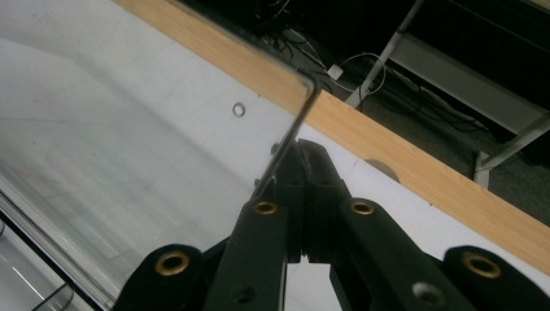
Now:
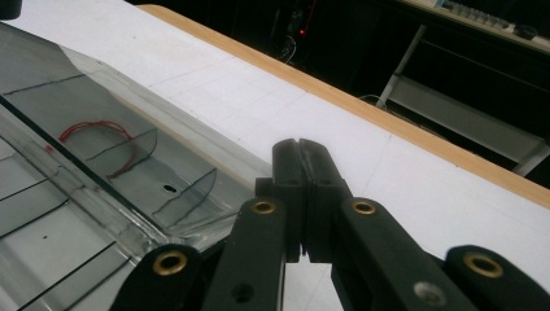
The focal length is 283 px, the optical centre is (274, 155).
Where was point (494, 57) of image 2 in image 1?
[513, 16]
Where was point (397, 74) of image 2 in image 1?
[401, 31]
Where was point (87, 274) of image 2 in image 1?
out of view
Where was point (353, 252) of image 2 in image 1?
on the gripper
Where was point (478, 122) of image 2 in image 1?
[481, 89]
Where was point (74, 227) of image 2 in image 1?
out of view
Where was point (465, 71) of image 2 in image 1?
[476, 31]
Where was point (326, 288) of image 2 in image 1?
out of view
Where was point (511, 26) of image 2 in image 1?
out of view
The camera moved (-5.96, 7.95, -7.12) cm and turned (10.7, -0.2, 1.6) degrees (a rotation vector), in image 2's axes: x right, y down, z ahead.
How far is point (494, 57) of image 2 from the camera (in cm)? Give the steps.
In image 1: (513, 16)
Lens distortion: small
Without the rotation = (513, 16) rotated by (-10.7, 0.2, -1.6) degrees = (495, 70)
Parallax in y = 70 - 57 = 13 px
Pixels from centre = 70 - 155 = -85 px
Depth = (focal length × move down - pixels from centre × move ahead) / parallax = (283 × 7.95 - (-85) × (-7.12)) / 13 = (2249.85 - 605.2) / 13 = 1644.65 / 13 = 126.5 cm
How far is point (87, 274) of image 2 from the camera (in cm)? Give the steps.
In image 1: out of view, so can't triangulate
Depth by eye ≈ 14.7 cm
